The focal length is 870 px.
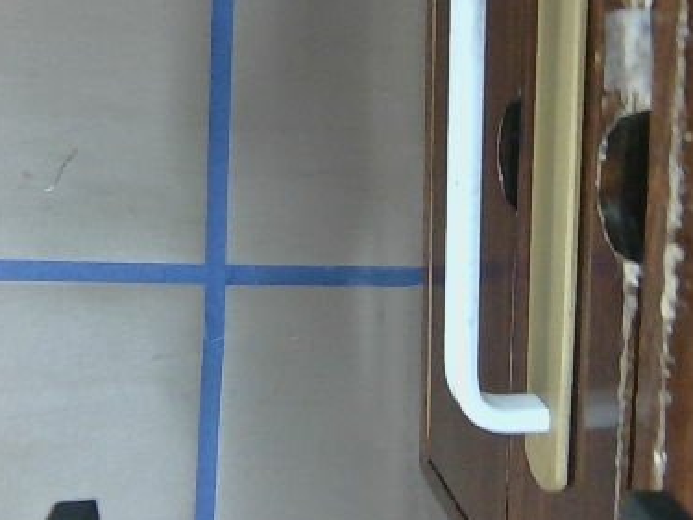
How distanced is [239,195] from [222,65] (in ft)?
0.20

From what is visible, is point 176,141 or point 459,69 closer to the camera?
point 459,69

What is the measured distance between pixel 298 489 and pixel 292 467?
0.01 metres

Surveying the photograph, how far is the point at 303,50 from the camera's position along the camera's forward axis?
1.301 feet

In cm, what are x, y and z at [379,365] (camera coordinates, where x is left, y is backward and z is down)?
(-1.6, -44.2, 5.3)

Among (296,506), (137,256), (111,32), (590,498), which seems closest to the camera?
(590,498)

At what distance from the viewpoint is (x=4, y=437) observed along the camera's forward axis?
0.42 m

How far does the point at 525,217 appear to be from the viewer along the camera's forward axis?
277 millimetres

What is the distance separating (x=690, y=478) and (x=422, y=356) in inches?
8.52

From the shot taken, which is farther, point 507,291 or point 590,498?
point 507,291

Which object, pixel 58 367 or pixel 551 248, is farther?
pixel 58 367

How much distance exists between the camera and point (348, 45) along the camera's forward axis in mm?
399

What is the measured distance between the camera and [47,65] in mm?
380

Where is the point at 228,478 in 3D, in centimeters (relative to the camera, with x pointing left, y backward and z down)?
(6.1, -45.0, 11.2)

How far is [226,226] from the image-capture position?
41.2cm

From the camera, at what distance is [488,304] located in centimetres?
31.5

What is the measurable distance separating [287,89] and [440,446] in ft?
0.60

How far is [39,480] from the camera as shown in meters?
0.43

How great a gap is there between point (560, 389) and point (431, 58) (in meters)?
0.20

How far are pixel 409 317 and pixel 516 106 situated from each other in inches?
6.90

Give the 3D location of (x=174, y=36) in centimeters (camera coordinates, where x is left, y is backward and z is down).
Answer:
(7.8, -38.5, -10.2)

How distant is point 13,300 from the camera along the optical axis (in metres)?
0.41

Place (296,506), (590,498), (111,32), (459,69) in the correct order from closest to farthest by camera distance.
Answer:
(590,498) < (459,69) < (111,32) < (296,506)
